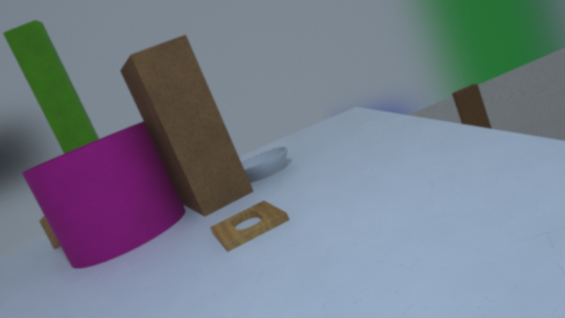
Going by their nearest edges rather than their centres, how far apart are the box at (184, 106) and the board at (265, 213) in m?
0.091
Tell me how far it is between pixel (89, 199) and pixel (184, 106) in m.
0.170
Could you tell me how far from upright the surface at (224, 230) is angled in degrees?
90
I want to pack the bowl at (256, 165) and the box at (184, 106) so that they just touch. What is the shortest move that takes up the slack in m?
0.004
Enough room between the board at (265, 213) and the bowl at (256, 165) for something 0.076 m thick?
Yes.
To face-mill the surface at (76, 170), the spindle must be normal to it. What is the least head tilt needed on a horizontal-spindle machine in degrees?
0
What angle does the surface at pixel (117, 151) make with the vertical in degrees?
0
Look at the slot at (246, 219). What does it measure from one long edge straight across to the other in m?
0.032
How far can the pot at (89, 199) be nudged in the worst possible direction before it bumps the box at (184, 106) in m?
0.005
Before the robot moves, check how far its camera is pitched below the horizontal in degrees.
11
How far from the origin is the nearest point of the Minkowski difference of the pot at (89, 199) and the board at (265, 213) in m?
0.126
